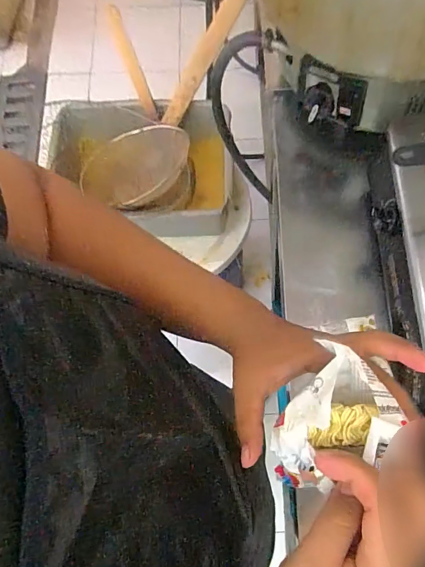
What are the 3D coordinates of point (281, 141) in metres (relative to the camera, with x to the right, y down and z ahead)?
(0.145, -0.244, 0.862)

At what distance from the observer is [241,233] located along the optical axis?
1.369 metres

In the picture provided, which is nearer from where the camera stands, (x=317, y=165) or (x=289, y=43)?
(x=289, y=43)

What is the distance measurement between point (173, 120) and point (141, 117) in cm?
8.4

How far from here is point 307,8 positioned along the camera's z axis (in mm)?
677

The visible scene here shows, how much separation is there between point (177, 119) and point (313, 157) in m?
0.550

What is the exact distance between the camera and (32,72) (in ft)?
8.041

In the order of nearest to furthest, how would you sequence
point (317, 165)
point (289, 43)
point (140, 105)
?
point (289, 43) < point (317, 165) < point (140, 105)

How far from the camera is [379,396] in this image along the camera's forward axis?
8.86 inches

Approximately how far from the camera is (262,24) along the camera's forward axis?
30.22 inches

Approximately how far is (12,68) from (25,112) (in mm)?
195

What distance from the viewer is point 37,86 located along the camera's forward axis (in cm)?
244.8

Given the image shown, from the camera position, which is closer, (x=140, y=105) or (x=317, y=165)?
(x=317, y=165)

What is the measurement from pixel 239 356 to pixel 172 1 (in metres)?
2.692

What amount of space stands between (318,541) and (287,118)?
2.501ft

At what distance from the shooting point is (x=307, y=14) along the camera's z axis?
0.681 metres

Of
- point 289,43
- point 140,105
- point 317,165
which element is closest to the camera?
point 289,43

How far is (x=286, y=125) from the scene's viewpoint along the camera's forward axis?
83.5cm

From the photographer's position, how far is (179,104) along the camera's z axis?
4.135ft

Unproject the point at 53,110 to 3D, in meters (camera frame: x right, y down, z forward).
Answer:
(-0.382, -0.394, 1.287)

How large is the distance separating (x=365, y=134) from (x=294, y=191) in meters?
0.200

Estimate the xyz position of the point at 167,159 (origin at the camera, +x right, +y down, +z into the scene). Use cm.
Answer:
(-10.3, -30.4, 131.6)
